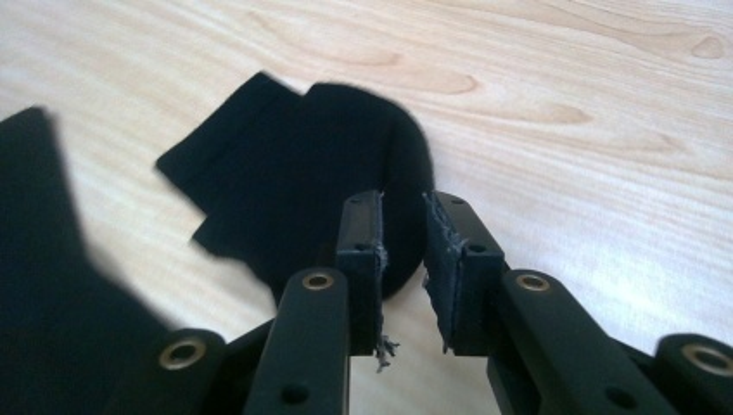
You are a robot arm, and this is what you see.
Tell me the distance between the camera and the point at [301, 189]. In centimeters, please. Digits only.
16.7
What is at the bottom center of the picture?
It is a black two-jawed gripper with worn, frayed pads.
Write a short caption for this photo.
Black fabric items lie on a light wood-grain surface beneath a robotic gripper.
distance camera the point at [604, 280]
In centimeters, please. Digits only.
13.5
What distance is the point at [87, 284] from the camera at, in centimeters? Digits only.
15.7
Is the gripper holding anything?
No, there is nothing gripped between its open jaws.
